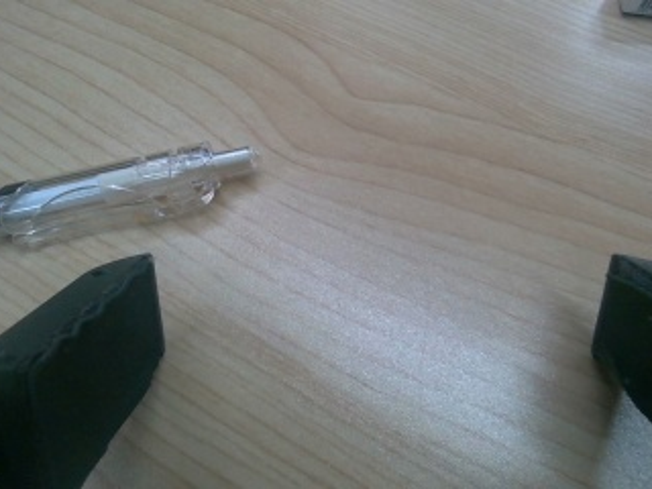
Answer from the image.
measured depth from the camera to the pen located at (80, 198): 11 centimetres
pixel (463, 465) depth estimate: 9 centimetres
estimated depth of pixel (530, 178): 12 centimetres
